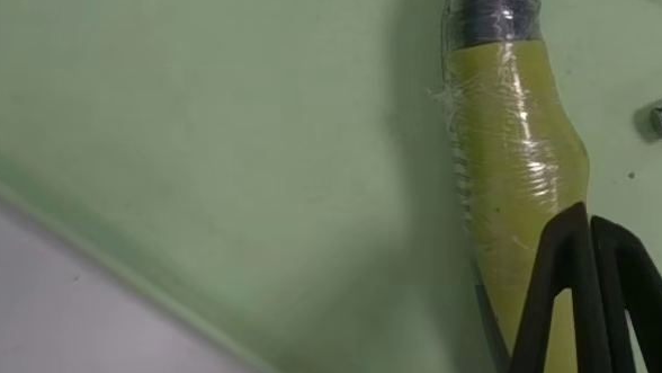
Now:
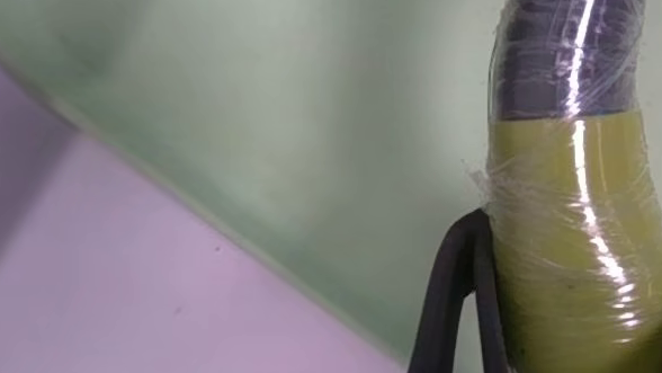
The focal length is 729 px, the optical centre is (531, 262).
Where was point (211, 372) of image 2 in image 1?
out of view
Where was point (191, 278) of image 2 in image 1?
[37, 310]
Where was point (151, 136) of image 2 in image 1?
out of view
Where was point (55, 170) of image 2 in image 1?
out of view
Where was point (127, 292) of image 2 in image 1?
out of view
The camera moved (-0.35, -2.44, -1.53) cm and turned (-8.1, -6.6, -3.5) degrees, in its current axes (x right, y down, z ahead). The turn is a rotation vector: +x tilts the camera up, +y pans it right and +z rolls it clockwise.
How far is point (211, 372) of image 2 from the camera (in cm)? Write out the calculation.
Match in image 1: out of view, so can't triangulate
Estimated depth ≈ 20.2 cm
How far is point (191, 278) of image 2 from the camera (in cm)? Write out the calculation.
Match in image 1: (37, 310)
Lens distortion: too large to triangulate
Estimated depth ≈ 19.5 cm
